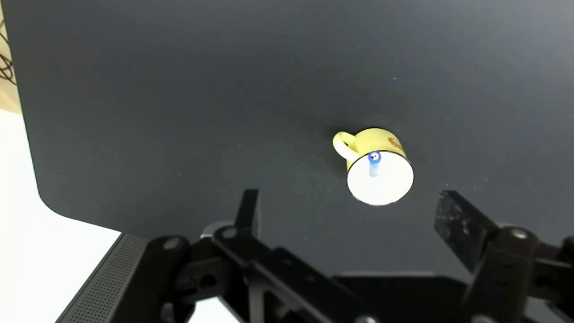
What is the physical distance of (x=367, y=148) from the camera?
1.531 feet

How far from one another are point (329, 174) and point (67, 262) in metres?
1.064

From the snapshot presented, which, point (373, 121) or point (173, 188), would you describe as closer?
point (373, 121)

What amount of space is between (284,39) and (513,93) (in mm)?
337

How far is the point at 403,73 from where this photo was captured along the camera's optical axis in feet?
1.544

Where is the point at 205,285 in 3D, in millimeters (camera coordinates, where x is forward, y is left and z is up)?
(114, 29, -42)

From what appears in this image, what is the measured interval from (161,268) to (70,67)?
21.55 inches

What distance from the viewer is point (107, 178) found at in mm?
632

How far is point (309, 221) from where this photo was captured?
644 millimetres

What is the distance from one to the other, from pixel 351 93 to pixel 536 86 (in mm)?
256

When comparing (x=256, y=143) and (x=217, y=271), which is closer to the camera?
(x=217, y=271)

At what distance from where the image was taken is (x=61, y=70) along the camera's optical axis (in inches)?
20.37

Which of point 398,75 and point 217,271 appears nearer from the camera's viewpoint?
point 217,271

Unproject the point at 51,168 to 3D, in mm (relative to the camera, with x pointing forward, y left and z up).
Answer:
(630, 453, -10)

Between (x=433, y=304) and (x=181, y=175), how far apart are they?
57.6 centimetres

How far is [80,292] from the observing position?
102.1 cm

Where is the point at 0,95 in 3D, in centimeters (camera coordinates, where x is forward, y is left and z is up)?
(146.1, 127.7, 30.1)

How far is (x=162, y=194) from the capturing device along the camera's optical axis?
640 mm

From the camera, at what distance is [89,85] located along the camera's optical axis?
1.732 ft

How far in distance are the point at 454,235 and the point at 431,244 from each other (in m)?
0.555

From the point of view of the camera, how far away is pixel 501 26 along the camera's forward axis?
1.400 ft

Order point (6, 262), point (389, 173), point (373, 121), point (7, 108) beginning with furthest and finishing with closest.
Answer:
point (7, 108) → point (6, 262) → point (373, 121) → point (389, 173)

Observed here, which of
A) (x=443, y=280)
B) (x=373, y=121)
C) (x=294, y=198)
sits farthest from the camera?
(x=294, y=198)
